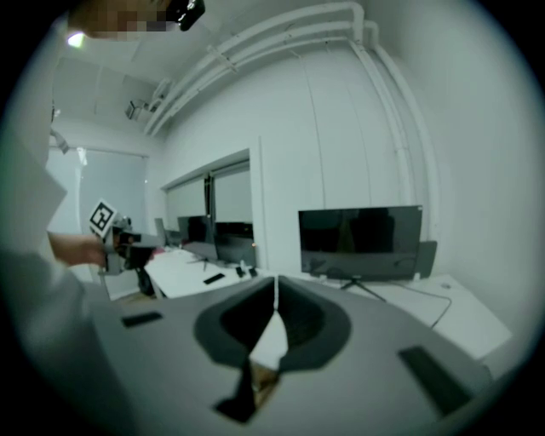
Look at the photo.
<question>Looking at this photo, what's the depth of the spot at pixel column 225, row 174?
[1] 294 cm [2] 142 cm [3] 33 cm [4] 68 cm</question>
<answer>[2]</answer>
<question>Of the two, the spot at pixel column 335, row 190 and the spot at pixel column 193, row 116, which one is farther back?
[1] the spot at pixel column 193, row 116 [2] the spot at pixel column 335, row 190</question>
<answer>[1]</answer>
<question>How far is the spot at pixel column 330, row 181 to the spot at pixel column 203, row 143?
[1] 151 cm [2] 607 cm [3] 303 cm</question>
<answer>[1]</answer>
<question>Pick the farther one: the spot at pixel column 204, row 149 or the spot at pixel column 383, row 261.
[1] the spot at pixel column 204, row 149 [2] the spot at pixel column 383, row 261</question>
<answer>[1]</answer>
